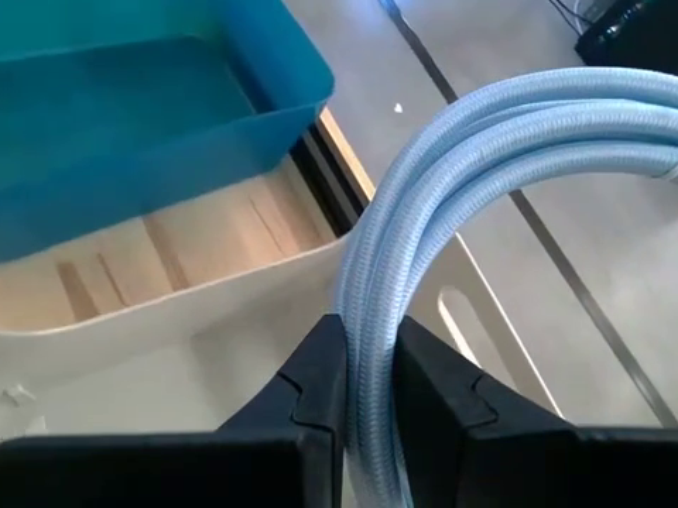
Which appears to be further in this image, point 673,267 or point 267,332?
point 673,267

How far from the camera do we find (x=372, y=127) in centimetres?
157.8

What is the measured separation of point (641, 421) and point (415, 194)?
1714mm

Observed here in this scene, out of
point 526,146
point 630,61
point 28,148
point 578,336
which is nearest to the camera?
point 526,146

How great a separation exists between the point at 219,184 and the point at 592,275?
67.35 inches

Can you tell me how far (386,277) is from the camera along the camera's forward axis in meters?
0.093

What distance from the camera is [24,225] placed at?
17.2cm

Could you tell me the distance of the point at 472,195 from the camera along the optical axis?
0.097 meters

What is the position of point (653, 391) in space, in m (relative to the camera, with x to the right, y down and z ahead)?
(1.034, 0.454, 1.514)

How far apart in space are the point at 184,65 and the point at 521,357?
0.246 m

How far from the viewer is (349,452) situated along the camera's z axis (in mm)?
89

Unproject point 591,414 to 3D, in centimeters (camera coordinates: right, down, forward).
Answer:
(75.0, 47.8, 136.8)

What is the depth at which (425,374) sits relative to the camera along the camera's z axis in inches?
2.92

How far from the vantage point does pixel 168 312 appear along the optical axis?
169mm

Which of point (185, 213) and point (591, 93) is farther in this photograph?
point (185, 213)

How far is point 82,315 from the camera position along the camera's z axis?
0.648ft

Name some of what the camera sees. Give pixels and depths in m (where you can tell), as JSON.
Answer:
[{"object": "coiled light-blue cable", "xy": [510, 155]}, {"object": "light-blue coil", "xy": [365, 332], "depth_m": 0.091}]

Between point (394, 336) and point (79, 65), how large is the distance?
251 mm
